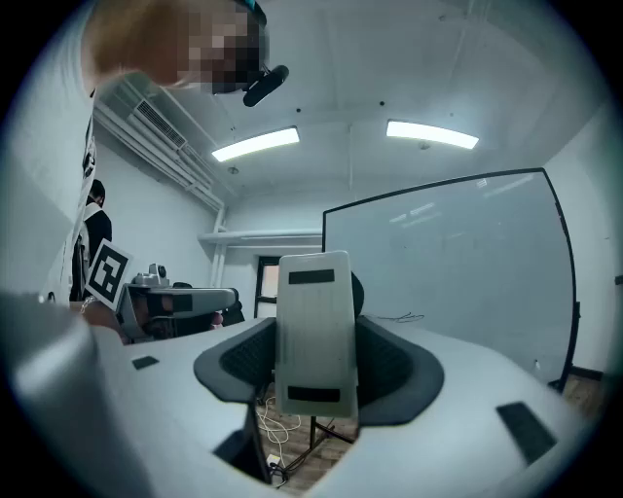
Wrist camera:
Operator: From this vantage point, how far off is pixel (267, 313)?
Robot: 2.58 meters
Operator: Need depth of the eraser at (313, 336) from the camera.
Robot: 0.08 meters
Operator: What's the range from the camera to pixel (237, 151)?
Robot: 1.48 meters
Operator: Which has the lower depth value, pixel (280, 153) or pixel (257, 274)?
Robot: Pixel (280, 153)
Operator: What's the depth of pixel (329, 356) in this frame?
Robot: 0.08 meters
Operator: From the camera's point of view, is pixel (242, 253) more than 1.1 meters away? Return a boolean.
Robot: True
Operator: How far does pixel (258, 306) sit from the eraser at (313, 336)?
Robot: 2.97 meters
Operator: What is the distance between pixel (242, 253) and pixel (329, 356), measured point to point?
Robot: 3.02 meters
